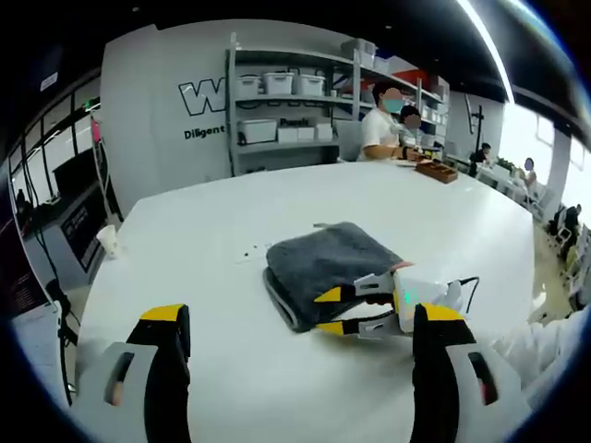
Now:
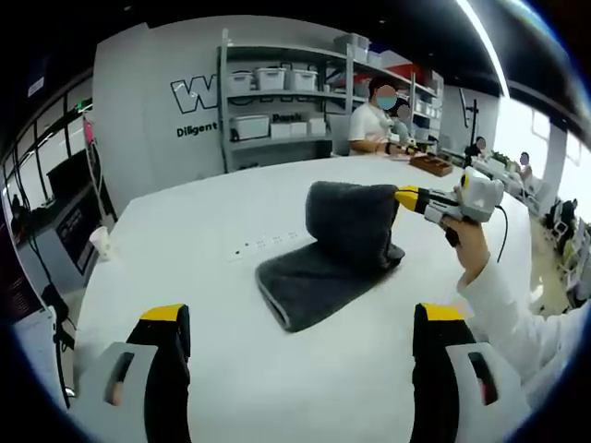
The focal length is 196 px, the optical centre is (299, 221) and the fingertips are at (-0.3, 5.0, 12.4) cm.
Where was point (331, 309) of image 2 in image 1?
[337, 311]
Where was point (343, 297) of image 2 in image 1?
[350, 299]
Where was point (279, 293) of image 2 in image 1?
[287, 295]
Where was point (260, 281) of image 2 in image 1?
[268, 283]
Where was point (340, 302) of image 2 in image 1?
[346, 304]
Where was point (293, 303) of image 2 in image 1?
[301, 304]
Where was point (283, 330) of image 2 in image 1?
[291, 331]
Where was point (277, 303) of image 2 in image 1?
[285, 304]
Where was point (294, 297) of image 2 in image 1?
[302, 298]
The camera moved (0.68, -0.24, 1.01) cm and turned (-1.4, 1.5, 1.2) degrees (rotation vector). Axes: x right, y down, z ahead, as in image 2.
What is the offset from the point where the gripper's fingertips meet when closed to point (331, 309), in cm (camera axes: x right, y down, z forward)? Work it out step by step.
In image 1: (337, 311)
Lens distortion: small
Corrected for the turn = (337, 311) rotated by (1.4, -1.5, -1.2) degrees = (333, 304)
Shift in y = 304 − 309 = -5 px, too small to triangulate
Depth by eye ≈ 30.0 cm
Right of the camera ≈ 5.2 cm
Down from the camera ≈ 14.7 cm
Offset = (right, down, depth) − fingertips = (5.2, 14.7, 30.0) − (-0.3, 5.0, 12.4) = (5.5, 9.7, 17.6) cm
If I closed now, would that point be between the fingertips? no
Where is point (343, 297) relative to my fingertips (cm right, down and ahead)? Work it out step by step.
In image 1: (350, 299)
Lens distortion: small
Corrected for the turn = (350, 299) rotated by (1.4, -1.5, -1.2) degrees = (346, 292)
Shift in y = 292 − 297 = -5 px, too small to triangulate
Depth by eye ≈ 31.9 cm
Right of the camera ≈ 7.8 cm
Down from the camera ≈ 13.4 cm
Offset = (right, down, depth) − fingertips = (7.8, 13.4, 31.9) − (-0.3, 5.0, 12.4) = (8.1, 8.4, 19.5) cm
If I closed now, would that point be between the fingertips? no
